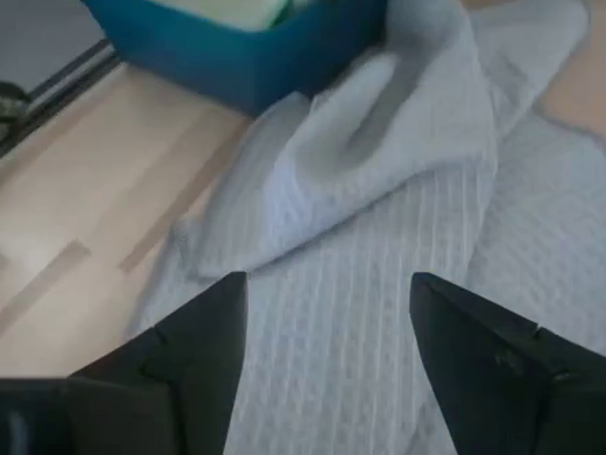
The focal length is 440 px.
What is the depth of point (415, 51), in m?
0.273
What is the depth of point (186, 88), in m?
0.302
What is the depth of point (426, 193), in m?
0.218
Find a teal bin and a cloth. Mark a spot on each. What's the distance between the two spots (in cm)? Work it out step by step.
Teal bin: pixel (244, 67), depth ~ 24.1 cm
Cloth: pixel (408, 175), depth ~ 20.6 cm
Difference in the image plane ~ 10.1 cm
Depth difference = 24.1 - 20.6 = 3.5 cm
Straight-line distance = sqrt(difference in the image plane**2 + depth difference**2) = sqrt(10.1**2 + 3.5**2) = 10.7 cm
